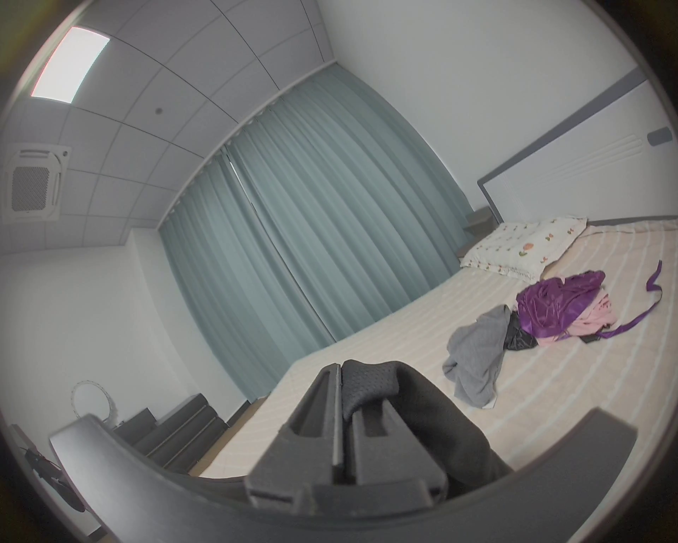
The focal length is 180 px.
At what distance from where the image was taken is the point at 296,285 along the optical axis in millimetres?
1670

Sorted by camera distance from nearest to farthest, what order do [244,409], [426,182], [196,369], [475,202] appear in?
[475,202] < [426,182] < [196,369] < [244,409]

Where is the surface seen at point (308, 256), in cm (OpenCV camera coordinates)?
(-26.9, -13.4, 162.1)

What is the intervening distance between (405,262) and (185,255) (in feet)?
8.593

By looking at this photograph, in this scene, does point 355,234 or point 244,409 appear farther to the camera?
point 244,409

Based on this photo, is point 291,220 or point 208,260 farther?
point 208,260

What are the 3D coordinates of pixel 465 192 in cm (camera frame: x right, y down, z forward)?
(108.1, -67.1, 128.9)

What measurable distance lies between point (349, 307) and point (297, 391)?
2.765 ft

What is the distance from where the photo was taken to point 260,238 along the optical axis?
1.695 meters

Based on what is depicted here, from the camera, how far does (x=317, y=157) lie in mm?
1520

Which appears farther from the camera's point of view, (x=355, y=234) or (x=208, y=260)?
(x=208, y=260)

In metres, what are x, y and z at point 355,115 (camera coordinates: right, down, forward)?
(0.158, -1.499, 1.416)

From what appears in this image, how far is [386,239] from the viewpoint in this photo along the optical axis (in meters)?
1.482

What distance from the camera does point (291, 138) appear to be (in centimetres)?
154.7

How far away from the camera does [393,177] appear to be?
1422 mm

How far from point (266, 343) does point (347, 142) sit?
2.145m

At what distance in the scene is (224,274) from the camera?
1833 millimetres

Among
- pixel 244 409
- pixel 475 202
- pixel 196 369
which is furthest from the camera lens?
pixel 244 409

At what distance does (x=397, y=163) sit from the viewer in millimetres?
1418

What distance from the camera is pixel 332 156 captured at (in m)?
1.493

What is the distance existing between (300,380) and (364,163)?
68.63 inches

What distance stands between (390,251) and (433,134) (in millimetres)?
1050

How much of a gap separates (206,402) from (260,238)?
1.997 meters
